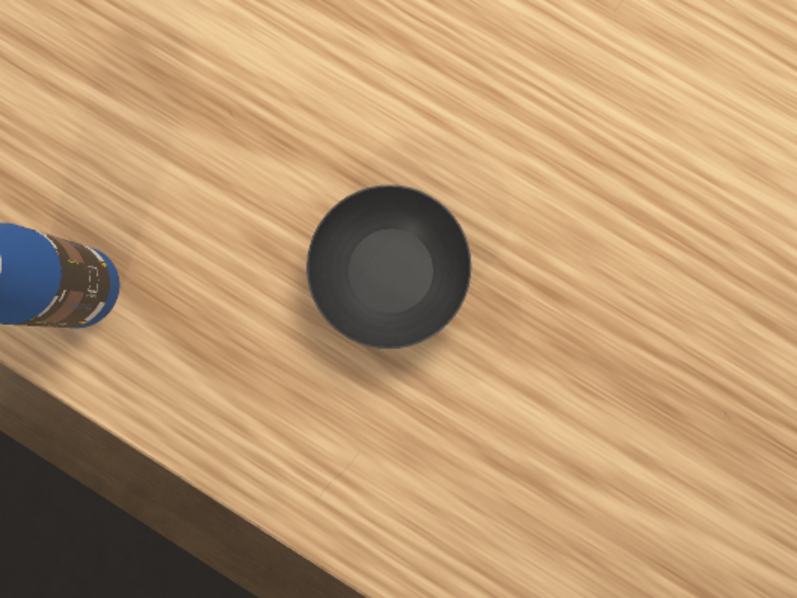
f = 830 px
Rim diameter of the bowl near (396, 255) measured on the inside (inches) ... 3
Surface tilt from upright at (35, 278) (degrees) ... 22
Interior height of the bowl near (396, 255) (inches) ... 1
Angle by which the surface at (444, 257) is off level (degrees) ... 40
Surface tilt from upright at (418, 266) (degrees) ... 90
